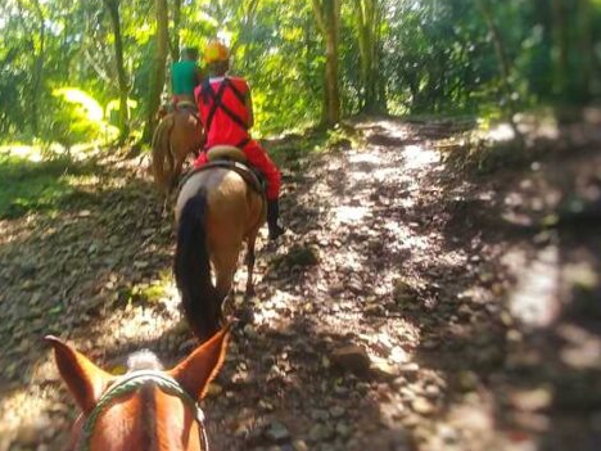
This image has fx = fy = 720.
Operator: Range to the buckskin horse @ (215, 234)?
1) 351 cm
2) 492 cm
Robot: 2)
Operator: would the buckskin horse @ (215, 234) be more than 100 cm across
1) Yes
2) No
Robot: 2)
